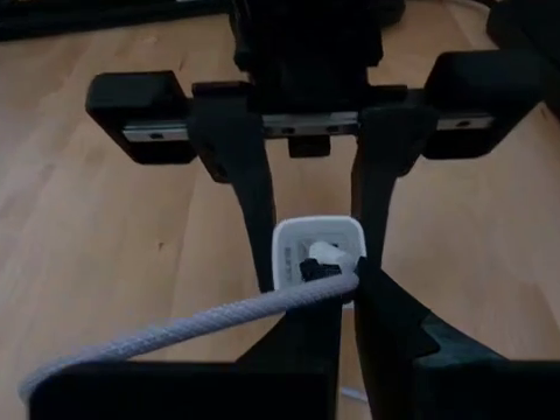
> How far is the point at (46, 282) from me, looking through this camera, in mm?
265 millimetres
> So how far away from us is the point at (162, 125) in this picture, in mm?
173 millimetres
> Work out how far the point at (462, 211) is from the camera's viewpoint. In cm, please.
24.9 centimetres
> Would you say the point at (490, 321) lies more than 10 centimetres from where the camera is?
yes
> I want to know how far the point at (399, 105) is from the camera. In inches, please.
6.5 inches
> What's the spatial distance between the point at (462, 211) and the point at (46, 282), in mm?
287 millimetres
